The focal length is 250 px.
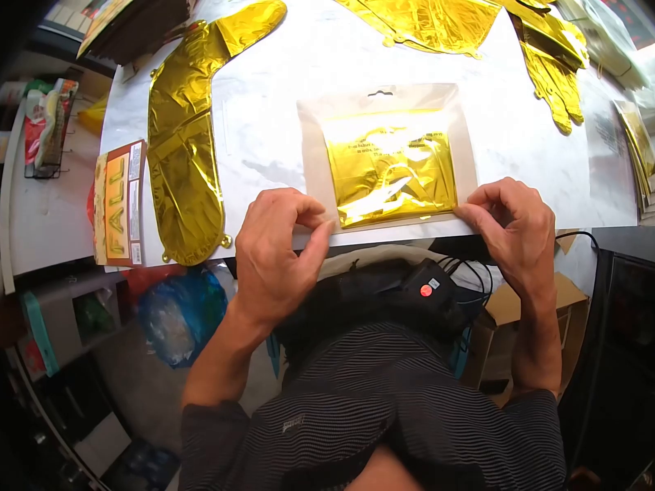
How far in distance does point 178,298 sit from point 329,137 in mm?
814

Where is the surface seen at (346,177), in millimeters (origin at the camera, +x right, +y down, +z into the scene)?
(20, -72, 261)

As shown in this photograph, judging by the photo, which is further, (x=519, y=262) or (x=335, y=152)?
(x=335, y=152)

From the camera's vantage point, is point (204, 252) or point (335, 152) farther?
point (204, 252)

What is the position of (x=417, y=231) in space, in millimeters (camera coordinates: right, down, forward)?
(97, -16, 262)

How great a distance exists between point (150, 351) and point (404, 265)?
99.9cm

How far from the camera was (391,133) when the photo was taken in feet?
0.800

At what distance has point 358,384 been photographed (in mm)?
271

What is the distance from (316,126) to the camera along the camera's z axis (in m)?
0.259

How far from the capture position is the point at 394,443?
0.532ft

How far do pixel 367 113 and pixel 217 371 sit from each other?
33.8 centimetres

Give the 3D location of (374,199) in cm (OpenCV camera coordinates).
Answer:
(4.9, -4.8, 25.9)

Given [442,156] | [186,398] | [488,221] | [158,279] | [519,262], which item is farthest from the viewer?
[158,279]

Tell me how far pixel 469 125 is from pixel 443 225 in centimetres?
12.7

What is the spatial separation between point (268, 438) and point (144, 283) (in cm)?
81.7

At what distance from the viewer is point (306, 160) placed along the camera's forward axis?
0.879 feet

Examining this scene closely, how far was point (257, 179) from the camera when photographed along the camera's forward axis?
27.9cm

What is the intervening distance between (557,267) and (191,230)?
1.115 metres

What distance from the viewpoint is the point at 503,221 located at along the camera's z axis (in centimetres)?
22.5

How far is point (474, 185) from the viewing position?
245mm

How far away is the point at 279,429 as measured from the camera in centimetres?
21.8

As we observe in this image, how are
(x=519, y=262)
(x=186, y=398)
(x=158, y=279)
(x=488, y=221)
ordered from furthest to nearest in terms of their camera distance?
(x=158, y=279) → (x=186, y=398) → (x=488, y=221) → (x=519, y=262)

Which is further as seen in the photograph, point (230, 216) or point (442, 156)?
point (230, 216)
